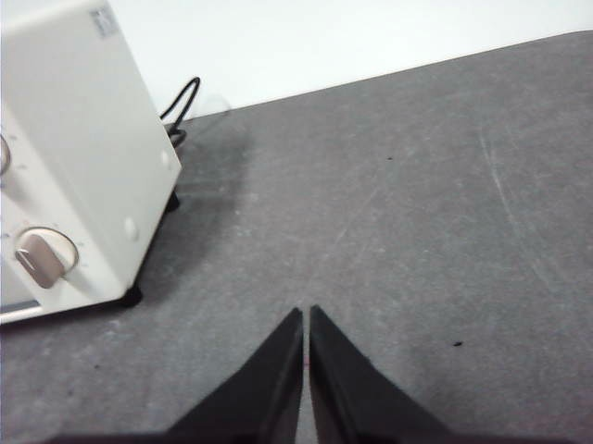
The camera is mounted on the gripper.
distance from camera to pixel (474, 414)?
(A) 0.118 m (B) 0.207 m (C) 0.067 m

(B) 0.207 m

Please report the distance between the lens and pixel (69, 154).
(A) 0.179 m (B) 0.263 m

(B) 0.263 m

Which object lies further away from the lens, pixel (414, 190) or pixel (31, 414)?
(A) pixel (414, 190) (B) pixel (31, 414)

(A) pixel (414, 190)

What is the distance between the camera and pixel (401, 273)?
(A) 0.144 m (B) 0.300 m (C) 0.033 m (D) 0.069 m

(B) 0.300 m

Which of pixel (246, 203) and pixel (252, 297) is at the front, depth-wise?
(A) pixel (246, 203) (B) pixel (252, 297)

(B) pixel (252, 297)

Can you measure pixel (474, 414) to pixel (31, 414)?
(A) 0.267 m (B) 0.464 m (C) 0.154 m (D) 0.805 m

(A) 0.267 m

